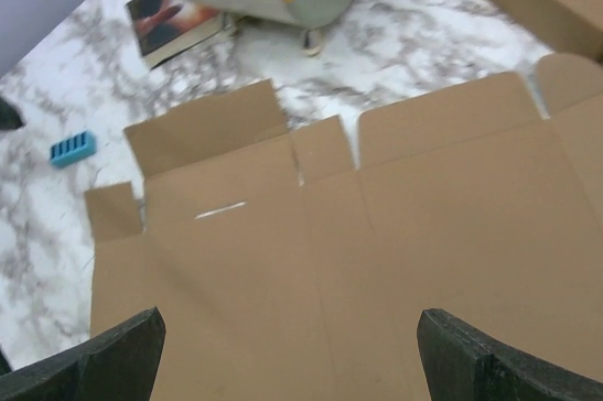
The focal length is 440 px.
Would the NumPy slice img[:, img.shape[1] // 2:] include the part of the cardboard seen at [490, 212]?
Yes.
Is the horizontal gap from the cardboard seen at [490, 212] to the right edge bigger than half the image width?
No.
